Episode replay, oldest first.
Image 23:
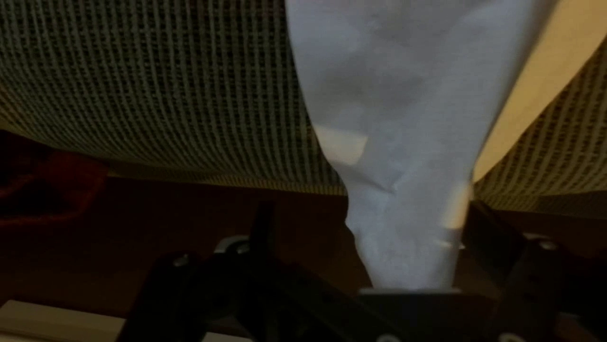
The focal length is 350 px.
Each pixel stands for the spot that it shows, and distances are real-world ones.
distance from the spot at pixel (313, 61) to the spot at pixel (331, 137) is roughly 4 cm
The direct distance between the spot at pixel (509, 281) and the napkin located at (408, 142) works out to 8 cm.
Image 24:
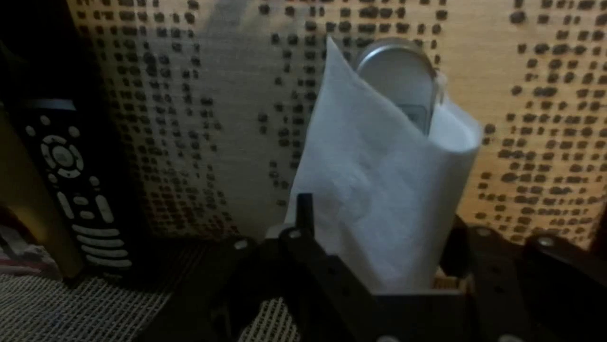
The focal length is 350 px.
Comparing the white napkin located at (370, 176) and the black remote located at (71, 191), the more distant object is the black remote.
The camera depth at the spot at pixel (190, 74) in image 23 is 17 cm.
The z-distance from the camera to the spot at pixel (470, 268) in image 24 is 10 cm.
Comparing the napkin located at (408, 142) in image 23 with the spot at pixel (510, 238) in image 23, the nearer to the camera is the spot at pixel (510, 238) in image 23.
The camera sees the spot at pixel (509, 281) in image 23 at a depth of 9 cm.
